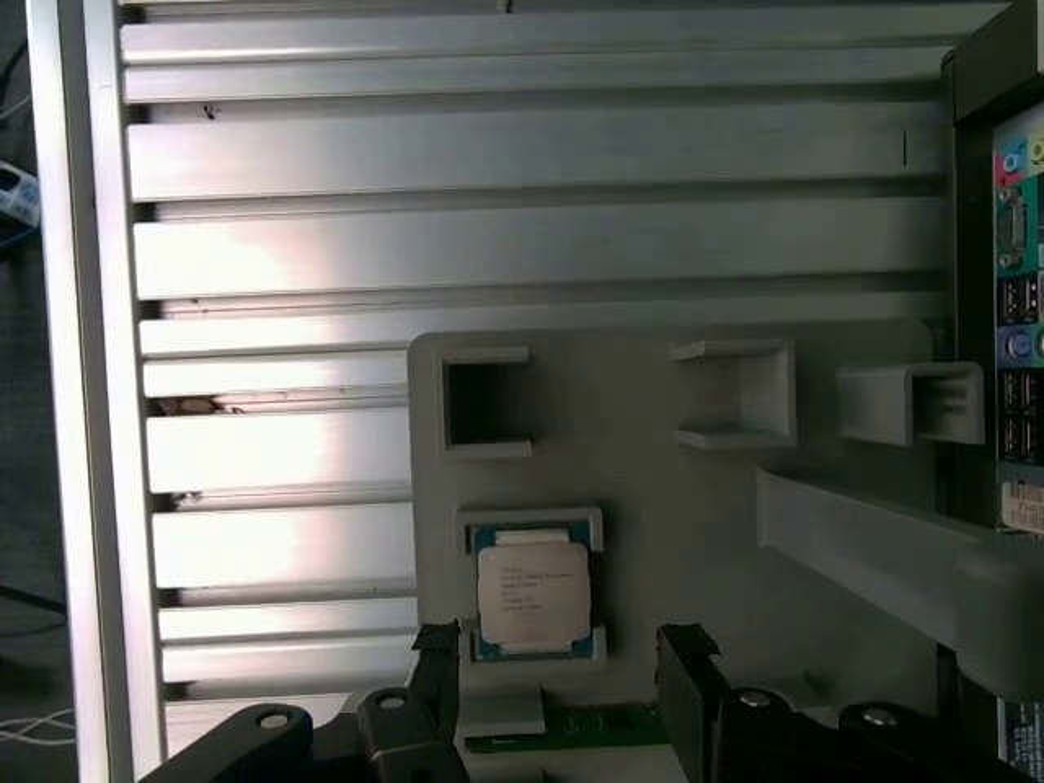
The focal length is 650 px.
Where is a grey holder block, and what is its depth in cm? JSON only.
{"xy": [904, 403], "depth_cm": 22.7}
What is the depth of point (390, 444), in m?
0.266
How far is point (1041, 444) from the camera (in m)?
0.234
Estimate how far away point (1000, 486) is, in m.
0.253
